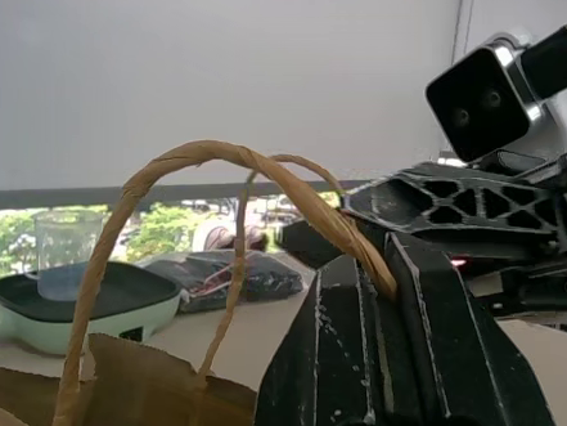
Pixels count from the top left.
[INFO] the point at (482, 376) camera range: 5.7 cm
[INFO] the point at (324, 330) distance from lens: 6.6 cm
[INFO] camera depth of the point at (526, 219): 14.9 cm
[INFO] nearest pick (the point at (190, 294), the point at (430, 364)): The point at (430, 364)
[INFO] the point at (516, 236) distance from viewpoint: 14.4 cm
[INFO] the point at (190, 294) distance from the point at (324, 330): 59.1 cm
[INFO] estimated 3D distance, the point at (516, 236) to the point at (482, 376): 9.8 cm
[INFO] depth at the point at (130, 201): 13.5 cm
